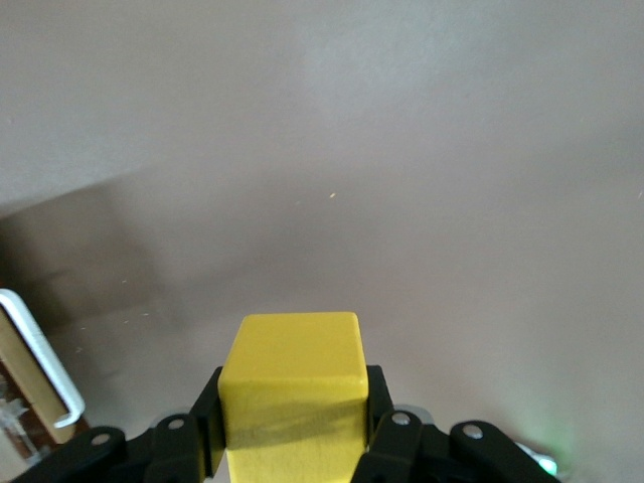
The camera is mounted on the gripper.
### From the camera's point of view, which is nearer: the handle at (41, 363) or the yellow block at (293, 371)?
the yellow block

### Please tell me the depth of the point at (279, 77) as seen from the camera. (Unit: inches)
about 17.9 inches

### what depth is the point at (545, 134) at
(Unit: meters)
about 0.474 meters

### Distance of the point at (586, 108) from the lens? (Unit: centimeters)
about 46.4 centimeters

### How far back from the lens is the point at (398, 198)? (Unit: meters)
about 0.499 meters

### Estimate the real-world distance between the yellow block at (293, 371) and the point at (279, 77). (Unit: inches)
about 16.0 inches

